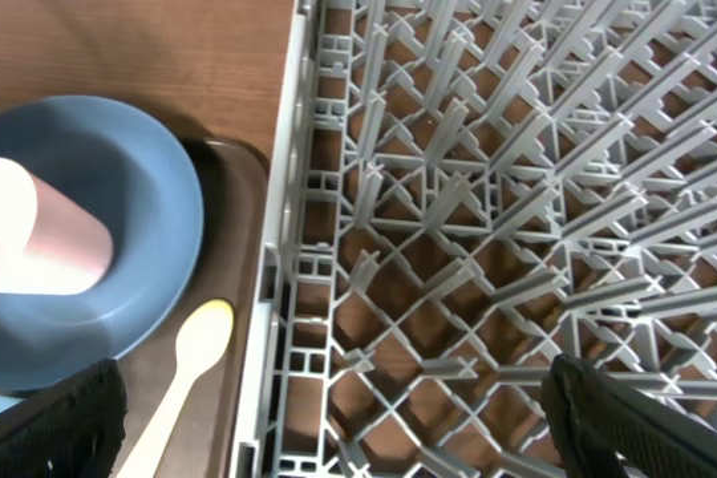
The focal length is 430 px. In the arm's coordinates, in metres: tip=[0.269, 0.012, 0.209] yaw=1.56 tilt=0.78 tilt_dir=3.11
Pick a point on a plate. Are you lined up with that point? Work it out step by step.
Plate: at (4, 340)
Spot straight below the gripper: (318, 396)
Gap right in the image ≈ -0.215 m
Gap up in the image ≈ 0.032 m
Image right, in the arm's axes = (cos(yaw), sin(yaw)) = (cos(1.56), sin(1.56)) = (0.011, 1.000)
Image up, in the arm's axes = (-sin(yaw), cos(yaw)) = (-1.000, 0.011)
Move = gap right × image right + gap up × image up = -0.215 × (0.011, 1.000) + 0.032 × (-1.000, 0.011) = (-0.034, -0.215) m
New position = tip + move = (0.269, 0.012) + (-0.034, -0.215) = (0.235, -0.203) m
Length of the move = √((-0.034)² + (-0.215)²) = 0.218 m
Lined up (within 0.02 m)? 0.218 ≥ 0.02, so no
